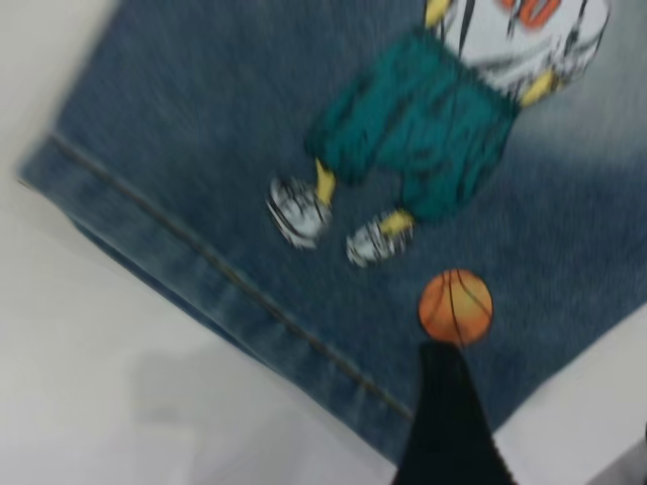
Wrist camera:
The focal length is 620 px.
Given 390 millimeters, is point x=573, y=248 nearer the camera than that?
Yes

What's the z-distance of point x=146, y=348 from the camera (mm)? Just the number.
224

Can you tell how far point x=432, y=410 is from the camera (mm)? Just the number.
97

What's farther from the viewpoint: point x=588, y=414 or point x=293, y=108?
point x=588, y=414

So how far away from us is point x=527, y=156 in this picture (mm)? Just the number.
226

